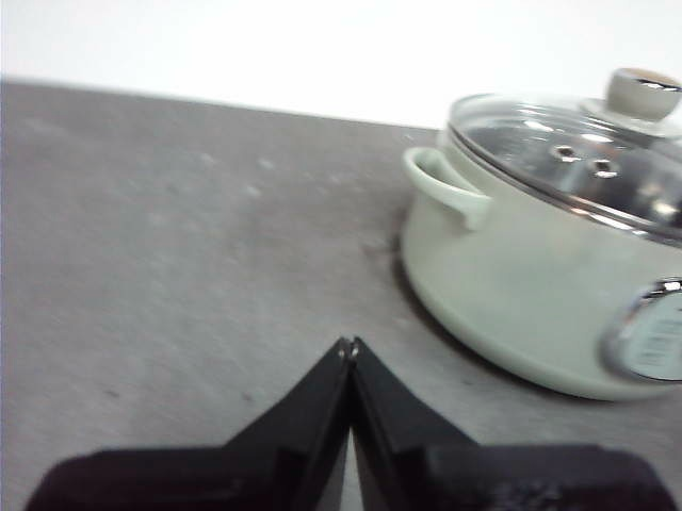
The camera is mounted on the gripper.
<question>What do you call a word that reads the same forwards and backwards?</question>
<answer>A palindrome</answer>
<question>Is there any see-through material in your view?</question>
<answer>Yes, there is.</answer>
<question>distance from camera to the pot at (533, 287)? Answer in a sentence.</question>
<answer>The z-distance from the camera to the pot at (533, 287) is 28.9 cm.</answer>
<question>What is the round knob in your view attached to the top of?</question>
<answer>The pot's glass lid</answer>
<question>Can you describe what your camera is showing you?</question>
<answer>A pale green electric cooking pot with a clear lid stands on a grey surface, with my dark gripper fingers at the bottom of the view.</answer>
